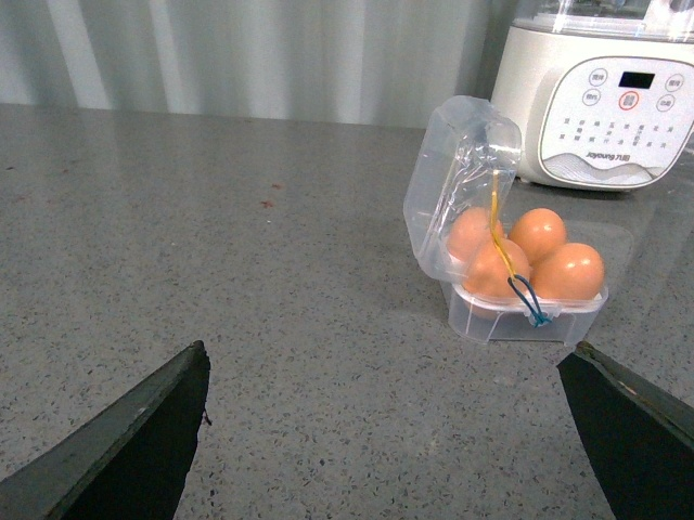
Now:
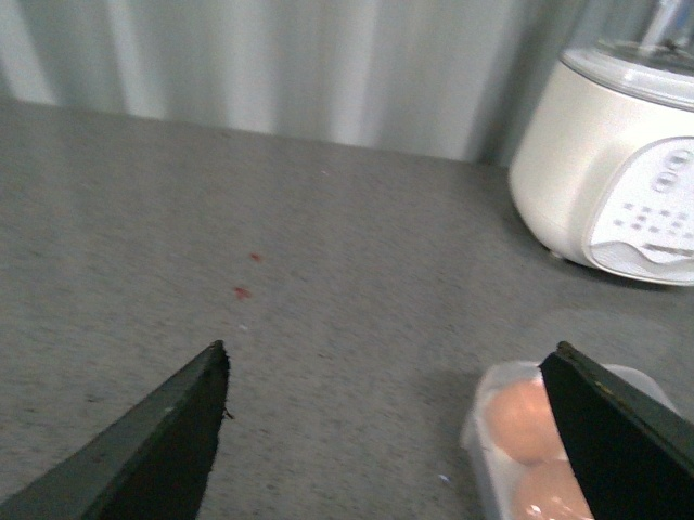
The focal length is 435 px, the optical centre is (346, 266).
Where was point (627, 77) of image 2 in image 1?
[557, 21]
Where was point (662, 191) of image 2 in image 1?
[591, 105]
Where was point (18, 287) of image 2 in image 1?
[102, 204]
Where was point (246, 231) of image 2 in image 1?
[267, 173]
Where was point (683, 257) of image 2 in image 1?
[622, 162]
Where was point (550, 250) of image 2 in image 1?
[519, 178]
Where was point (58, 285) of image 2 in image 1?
[129, 202]
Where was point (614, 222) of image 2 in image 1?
[558, 136]
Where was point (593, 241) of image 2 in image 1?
[545, 155]
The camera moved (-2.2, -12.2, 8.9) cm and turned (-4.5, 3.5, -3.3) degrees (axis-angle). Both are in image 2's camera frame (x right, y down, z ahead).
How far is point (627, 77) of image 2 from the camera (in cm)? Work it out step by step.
Match in image 1: (557, 21)
Lens distortion: small
With the camera's turn undone = (557, 21) rotated by (4.5, -3.5, 3.3) degrees = (549, -6)
Parallax in y = -6 - 77 = -83 px
Pixels from centre = -6 - 266 = -272 px
Depth = (focal length · move down - pixels from centre · move ahead) / parallax = (435 · (-12.2) - (-272) · 8.9) / (-83) = (-5307 - (-2420.8)) / (-83) = -2886.2 / (-83) = 34.8 cm
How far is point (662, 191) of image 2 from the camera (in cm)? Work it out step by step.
Match in image 1: (591, 105)
Lens distortion: small
With the camera's turn undone = (591, 105) rotated by (4.5, -3.5, 3.3) degrees = (574, 85)
Parallax in y = 85 - 191 = -106 px
Pixels from centre = 85 - 266 = -181 px
Depth = (focal length · move down - pixels from centre · move ahead) / parallax = (435 · (-12.2) - (-181) · 8.9) / (-106) = (-5307 - (-1610.9)) / (-106) = -3696.1 / (-106) = 34.9 cm
